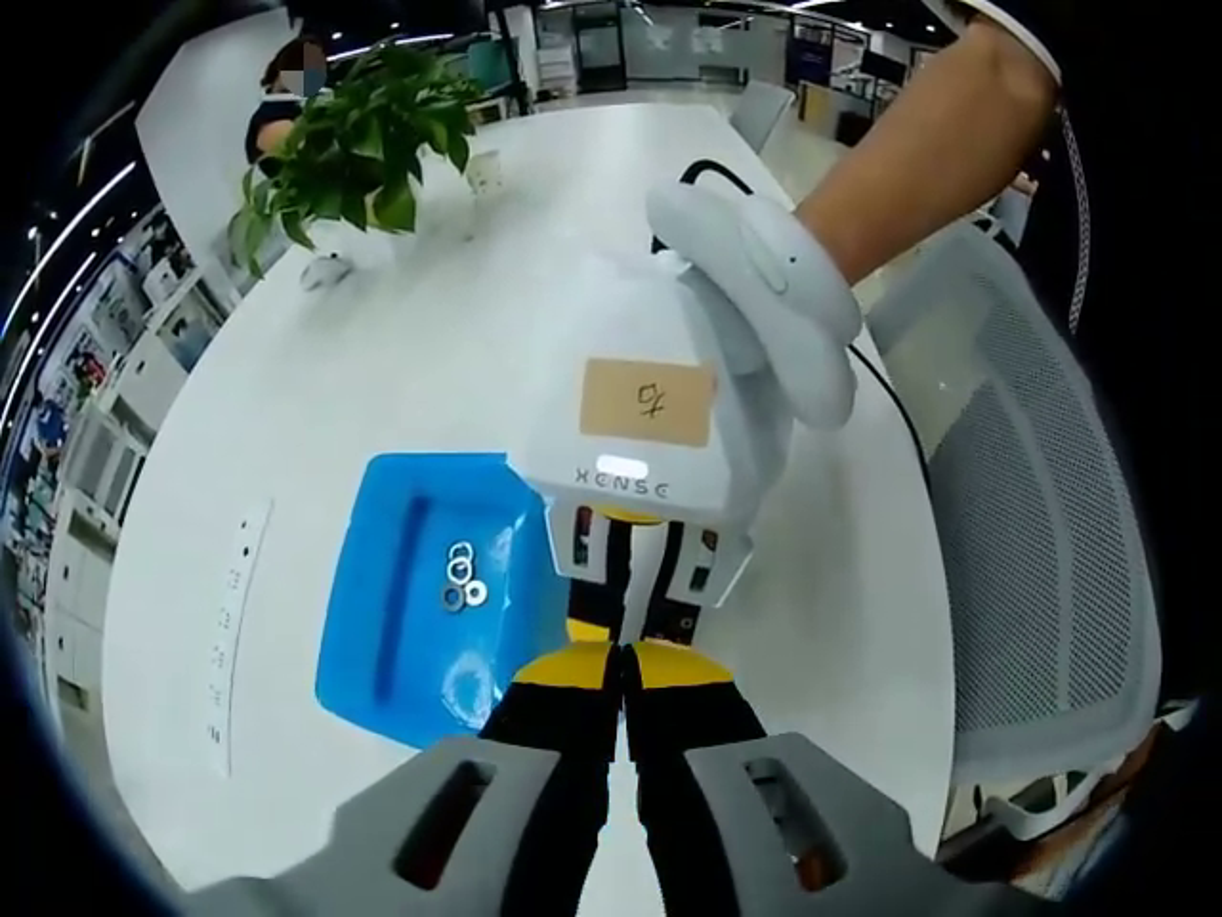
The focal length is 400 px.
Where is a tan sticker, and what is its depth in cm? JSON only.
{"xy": [659, 402], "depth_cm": 7.7}
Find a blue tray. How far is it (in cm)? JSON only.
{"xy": [417, 673], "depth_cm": 20.5}
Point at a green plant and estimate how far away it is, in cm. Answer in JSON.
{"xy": [371, 176], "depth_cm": 33.8}
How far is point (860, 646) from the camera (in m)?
0.20
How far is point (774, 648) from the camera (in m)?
0.20
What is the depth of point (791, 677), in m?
0.19
